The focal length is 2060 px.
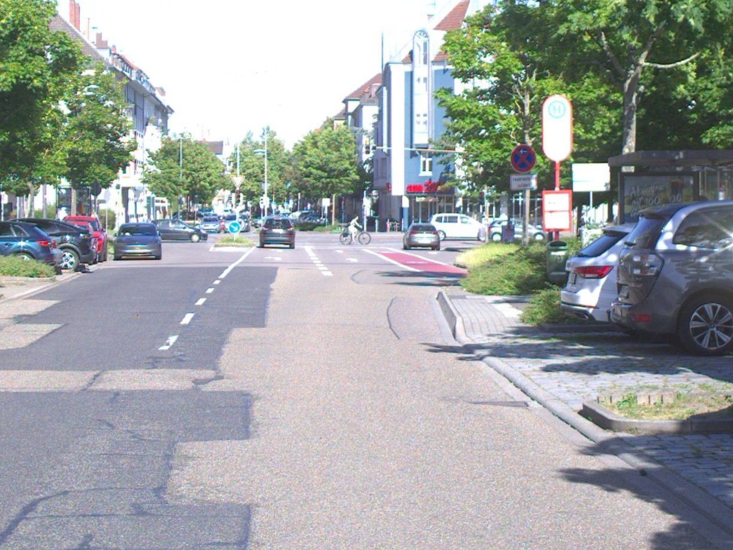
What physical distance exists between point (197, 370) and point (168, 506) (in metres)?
8.62

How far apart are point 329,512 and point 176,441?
3.40 metres

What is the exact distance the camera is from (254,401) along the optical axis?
644 inches

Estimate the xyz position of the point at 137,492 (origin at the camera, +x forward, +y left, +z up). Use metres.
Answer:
(11.16, 1.24, -1.17)

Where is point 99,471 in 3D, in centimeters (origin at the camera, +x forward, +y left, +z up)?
(1196, 156, -114)

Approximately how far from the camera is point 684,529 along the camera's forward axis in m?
10.2

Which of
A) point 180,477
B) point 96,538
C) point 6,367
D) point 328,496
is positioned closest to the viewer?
point 96,538

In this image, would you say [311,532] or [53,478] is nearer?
[311,532]

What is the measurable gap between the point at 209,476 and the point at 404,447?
1994 mm

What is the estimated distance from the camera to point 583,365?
20.4 meters

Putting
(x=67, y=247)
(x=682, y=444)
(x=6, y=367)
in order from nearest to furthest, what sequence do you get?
(x=682, y=444), (x=6, y=367), (x=67, y=247)

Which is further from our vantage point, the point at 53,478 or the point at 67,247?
the point at 67,247

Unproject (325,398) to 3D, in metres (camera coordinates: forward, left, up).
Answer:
(16.73, 0.34, -1.00)

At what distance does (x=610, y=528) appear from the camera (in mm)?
10221

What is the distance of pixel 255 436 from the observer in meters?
14.0

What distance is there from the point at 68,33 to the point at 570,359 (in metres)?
29.1

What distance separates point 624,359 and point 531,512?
10.3m

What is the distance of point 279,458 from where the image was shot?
41.9 feet

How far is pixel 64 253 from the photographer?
5235 cm

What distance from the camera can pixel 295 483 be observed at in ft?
37.9

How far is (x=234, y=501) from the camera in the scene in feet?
36.0

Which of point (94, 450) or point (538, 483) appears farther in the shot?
point (94, 450)

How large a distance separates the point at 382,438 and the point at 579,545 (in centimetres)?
435
